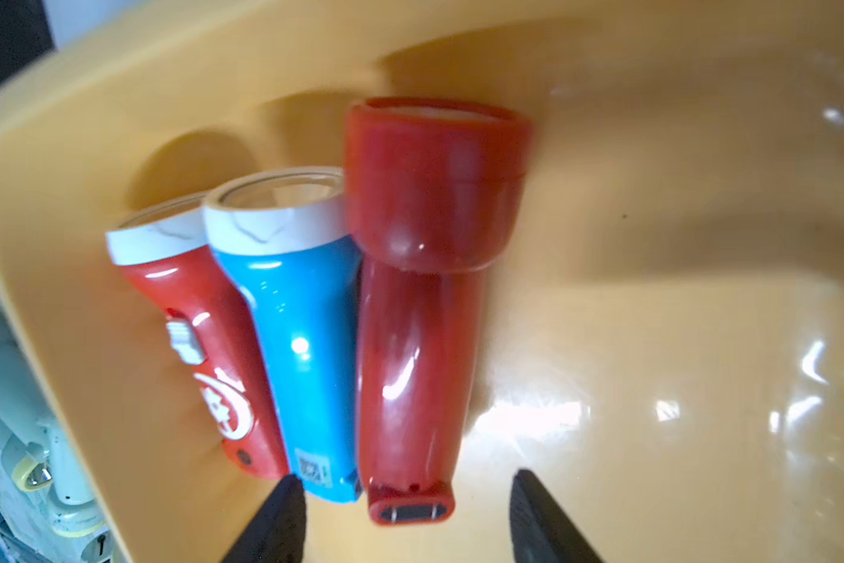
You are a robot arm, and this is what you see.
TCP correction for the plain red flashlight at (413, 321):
Right 0in, up 1in.
